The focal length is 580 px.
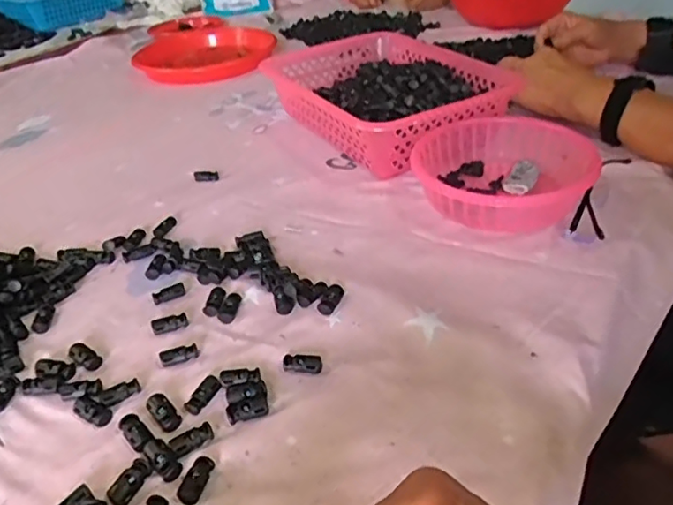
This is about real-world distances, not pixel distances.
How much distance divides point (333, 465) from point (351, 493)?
0.02 metres

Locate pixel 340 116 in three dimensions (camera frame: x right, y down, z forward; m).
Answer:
(0.004, -0.144, 0.617)

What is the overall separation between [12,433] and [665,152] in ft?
2.07

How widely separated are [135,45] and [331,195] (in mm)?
733

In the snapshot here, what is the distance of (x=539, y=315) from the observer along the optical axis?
435 mm

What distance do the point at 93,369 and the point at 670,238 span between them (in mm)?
490

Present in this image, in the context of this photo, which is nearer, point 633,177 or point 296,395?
point 296,395

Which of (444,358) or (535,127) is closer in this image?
(444,358)

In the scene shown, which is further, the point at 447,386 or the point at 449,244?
the point at 449,244

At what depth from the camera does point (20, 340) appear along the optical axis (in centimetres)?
46.3

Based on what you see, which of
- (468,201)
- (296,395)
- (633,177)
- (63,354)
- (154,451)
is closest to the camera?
(154,451)

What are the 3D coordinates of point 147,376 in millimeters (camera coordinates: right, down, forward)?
(-135, 89, 419)

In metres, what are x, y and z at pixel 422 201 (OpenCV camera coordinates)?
(0.085, -0.050, 0.576)

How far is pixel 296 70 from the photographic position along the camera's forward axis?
78.8 centimetres

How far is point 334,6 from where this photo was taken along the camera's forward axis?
1.24 metres

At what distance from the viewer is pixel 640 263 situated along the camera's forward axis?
19.17 inches

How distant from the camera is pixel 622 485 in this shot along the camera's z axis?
0.76m

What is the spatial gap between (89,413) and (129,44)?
0.94 m

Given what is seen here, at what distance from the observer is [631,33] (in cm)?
76.2

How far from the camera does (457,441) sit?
358 mm

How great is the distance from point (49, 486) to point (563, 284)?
387 millimetres

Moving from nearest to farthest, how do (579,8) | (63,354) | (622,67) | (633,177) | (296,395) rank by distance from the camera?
1. (296,395)
2. (63,354)
3. (633,177)
4. (622,67)
5. (579,8)

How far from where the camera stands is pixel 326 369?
1.356 ft
